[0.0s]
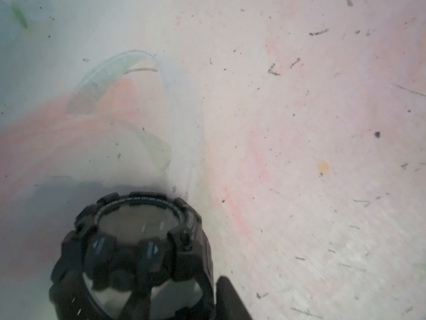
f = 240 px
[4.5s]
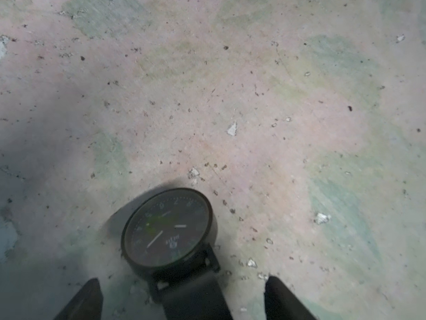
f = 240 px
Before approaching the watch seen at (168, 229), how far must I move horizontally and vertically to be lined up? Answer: Lining the jaws up with the watch seen at (168, 229) requires a translation of 0.6 cm to the left and 2.0 cm up.
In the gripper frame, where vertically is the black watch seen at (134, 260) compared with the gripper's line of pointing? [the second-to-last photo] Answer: In the gripper's frame, the black watch seen at (134, 260) sits relative to its pointing line, up or down, at 1.5 cm up.
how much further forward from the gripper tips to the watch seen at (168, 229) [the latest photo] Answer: Looking down the gripper's axis, the fingertips are behind the watch seen at (168, 229) by 0.6 cm.
